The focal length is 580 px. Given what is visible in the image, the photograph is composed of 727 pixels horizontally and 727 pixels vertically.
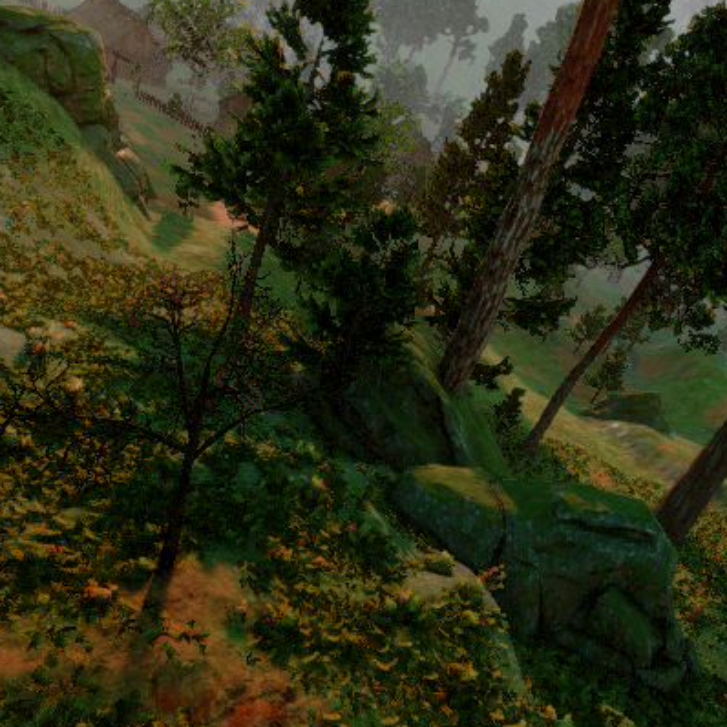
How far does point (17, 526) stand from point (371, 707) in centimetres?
586

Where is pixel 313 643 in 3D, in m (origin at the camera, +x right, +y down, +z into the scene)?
(-0.74, 4.44, 9.24)

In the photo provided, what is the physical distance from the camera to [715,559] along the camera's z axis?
91.5 ft

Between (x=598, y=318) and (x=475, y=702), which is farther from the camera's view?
(x=598, y=318)

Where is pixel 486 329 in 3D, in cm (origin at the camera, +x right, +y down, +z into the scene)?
(524, -137, 2390)

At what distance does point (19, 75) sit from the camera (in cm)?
3437

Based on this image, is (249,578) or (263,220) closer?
(249,578)

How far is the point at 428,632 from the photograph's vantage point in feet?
34.0

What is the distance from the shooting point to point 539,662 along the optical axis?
13503mm

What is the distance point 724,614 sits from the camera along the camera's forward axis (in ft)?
71.7

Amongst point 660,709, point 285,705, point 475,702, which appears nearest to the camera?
point 285,705

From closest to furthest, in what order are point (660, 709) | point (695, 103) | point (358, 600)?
point (358, 600) < point (660, 709) < point (695, 103)

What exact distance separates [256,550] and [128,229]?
33.0 m

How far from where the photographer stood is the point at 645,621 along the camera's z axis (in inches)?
573

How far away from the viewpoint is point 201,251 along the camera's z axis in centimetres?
4208

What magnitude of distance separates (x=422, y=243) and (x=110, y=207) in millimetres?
43554

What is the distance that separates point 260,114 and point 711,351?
84.5 ft

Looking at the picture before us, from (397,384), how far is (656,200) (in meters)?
15.3

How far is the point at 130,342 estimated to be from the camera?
19.5 metres

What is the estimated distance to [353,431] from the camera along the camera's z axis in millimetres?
21293

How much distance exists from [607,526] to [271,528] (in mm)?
9228

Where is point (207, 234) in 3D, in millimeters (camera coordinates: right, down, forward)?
(-11096, -9370, 45574)
